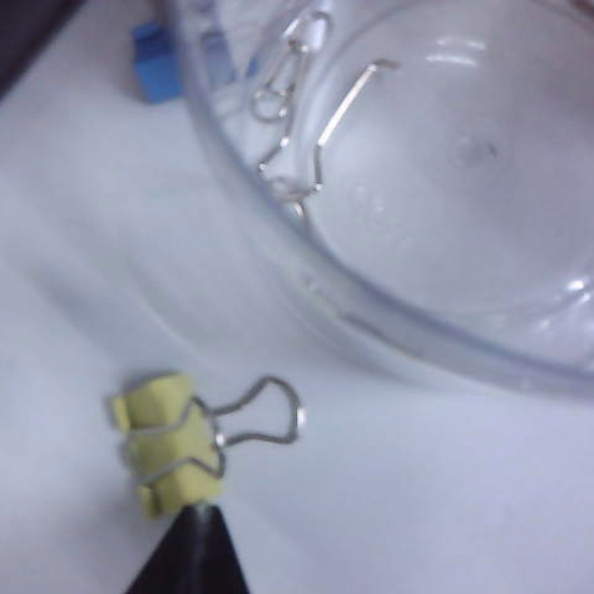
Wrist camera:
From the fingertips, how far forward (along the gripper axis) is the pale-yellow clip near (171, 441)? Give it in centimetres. 2.4cm.
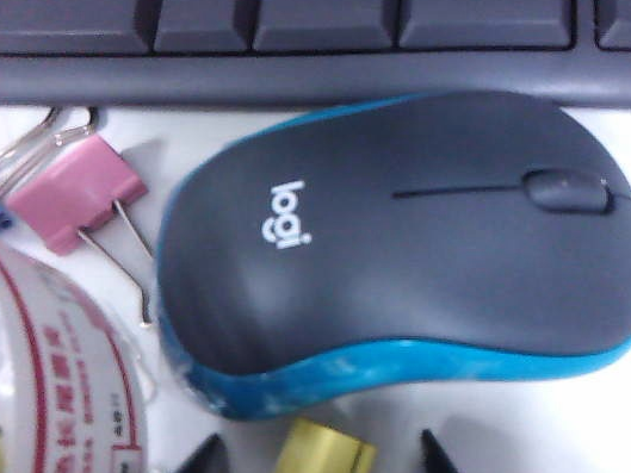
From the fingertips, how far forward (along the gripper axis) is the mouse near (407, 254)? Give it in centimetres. 0.8cm.
